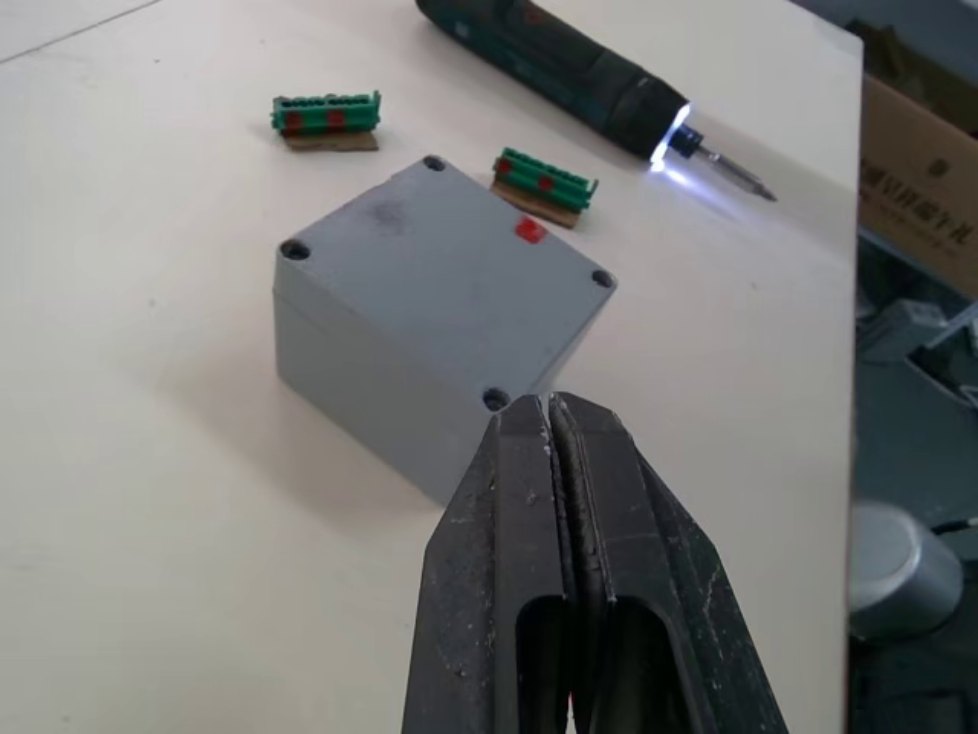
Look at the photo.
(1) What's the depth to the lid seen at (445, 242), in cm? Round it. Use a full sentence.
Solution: The distance between the lens and the lid seen at (445, 242) is 18 cm.
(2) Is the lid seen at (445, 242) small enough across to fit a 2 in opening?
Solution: No
